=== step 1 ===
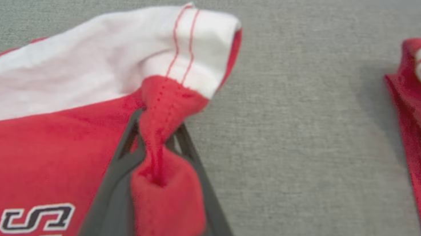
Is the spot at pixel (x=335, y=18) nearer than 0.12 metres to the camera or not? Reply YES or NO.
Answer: NO
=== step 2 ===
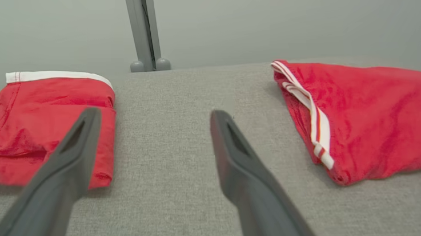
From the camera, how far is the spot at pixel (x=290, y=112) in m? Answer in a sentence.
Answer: The estimated depth of the spot at pixel (x=290, y=112) from the camera is 0.336 metres.
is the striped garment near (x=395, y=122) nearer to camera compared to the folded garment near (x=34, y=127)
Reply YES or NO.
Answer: NO
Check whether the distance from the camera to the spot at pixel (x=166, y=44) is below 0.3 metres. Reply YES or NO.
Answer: NO
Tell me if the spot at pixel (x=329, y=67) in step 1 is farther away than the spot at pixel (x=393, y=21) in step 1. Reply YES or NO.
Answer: NO
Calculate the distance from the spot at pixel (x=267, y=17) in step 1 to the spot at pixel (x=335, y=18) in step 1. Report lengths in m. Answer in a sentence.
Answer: As the crow flies, the spot at pixel (x=267, y=17) in step 1 to the spot at pixel (x=335, y=18) in step 1 is 0.044 metres.
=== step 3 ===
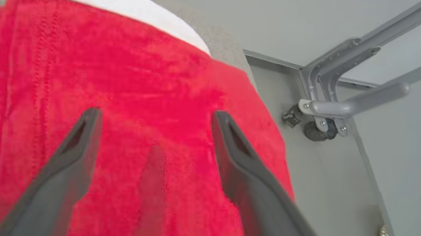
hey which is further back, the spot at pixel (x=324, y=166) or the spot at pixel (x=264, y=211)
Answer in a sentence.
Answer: Comparing how far the spot at pixel (x=324, y=166) and the spot at pixel (x=264, y=211) are from the camera, the farther is the spot at pixel (x=324, y=166).
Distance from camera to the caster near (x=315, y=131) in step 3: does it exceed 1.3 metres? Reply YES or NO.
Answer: NO
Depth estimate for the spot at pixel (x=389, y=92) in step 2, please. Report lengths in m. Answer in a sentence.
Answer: Looking through the camera, the spot at pixel (x=389, y=92) in step 2 is about 0.318 metres away.
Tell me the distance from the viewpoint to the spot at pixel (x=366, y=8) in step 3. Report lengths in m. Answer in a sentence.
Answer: The spot at pixel (x=366, y=8) in step 3 is at a depth of 0.708 metres.
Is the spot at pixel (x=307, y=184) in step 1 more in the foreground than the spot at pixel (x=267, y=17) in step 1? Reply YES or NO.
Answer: YES
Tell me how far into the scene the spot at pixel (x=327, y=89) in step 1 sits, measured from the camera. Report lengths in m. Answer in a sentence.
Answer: The depth of the spot at pixel (x=327, y=89) in step 1 is 0.167 metres.
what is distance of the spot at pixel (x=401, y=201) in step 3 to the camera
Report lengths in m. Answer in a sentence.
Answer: The depth of the spot at pixel (x=401, y=201) in step 3 is 0.791 metres.
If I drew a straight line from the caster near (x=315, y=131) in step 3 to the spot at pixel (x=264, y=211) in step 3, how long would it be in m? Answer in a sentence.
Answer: Taking depth into account, the caster near (x=315, y=131) in step 3 and the spot at pixel (x=264, y=211) in step 3 are 0.803 metres apart.
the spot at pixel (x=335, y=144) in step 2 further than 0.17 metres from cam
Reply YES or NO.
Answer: YES
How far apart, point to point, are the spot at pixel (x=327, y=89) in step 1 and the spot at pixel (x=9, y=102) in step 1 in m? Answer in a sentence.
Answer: distance from the spot at pixel (x=327, y=89) in step 1 to the spot at pixel (x=9, y=102) in step 1 is roughly 0.161 metres
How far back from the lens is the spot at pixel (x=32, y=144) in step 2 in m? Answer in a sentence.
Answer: The depth of the spot at pixel (x=32, y=144) in step 2 is 0.227 metres.
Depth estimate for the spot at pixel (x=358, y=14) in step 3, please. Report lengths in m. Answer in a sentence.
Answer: The spot at pixel (x=358, y=14) in step 3 is at a depth of 0.723 metres.
